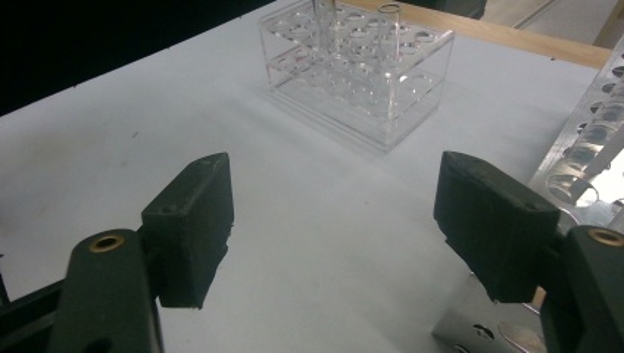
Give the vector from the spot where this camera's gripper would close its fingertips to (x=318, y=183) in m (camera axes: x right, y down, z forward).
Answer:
(-0.003, -0.001, 0.139)

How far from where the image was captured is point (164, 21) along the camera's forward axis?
1.703ft

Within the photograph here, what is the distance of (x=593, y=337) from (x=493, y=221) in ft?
0.094

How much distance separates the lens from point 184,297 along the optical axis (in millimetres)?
72

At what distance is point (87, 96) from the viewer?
1.208 feet

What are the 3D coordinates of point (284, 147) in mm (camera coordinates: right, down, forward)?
(-24, -25, 283)

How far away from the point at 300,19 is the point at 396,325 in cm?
26.5

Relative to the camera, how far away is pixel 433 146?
0.269 meters

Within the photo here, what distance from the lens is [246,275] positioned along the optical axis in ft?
0.667

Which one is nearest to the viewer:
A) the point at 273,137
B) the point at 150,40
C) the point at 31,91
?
the point at 273,137

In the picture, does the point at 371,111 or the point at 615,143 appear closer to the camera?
the point at 615,143

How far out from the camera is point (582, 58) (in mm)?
379

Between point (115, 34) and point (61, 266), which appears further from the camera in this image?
point (115, 34)

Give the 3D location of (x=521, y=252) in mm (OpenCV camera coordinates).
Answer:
(47, 17, 71)

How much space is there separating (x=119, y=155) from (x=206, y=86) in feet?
0.405

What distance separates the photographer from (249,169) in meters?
0.268

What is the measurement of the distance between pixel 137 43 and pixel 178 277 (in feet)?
1.809

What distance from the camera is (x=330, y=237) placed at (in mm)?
218

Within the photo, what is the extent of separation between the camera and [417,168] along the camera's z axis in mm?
255

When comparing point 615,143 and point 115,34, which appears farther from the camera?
point 115,34

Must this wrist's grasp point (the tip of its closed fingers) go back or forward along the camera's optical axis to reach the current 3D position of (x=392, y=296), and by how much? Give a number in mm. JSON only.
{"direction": "forward", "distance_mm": 75}

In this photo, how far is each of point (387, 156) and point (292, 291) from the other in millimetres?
135

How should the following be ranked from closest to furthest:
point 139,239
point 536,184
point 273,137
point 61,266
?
point 139,239
point 536,184
point 61,266
point 273,137

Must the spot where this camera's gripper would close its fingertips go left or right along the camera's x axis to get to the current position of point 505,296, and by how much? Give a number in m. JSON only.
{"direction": "right", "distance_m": 0.037}

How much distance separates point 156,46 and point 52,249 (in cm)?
41.0

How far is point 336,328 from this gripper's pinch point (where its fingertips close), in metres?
0.102

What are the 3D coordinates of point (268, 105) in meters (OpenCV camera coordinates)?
(-0.044, -0.073, 0.329)
